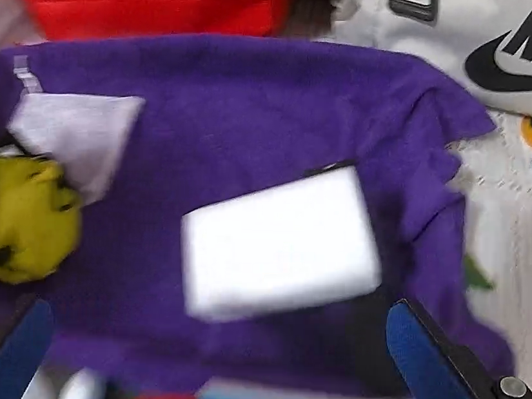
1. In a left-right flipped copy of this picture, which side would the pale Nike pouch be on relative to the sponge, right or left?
left
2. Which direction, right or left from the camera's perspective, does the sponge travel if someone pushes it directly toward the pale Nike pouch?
right
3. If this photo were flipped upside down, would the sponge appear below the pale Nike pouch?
no
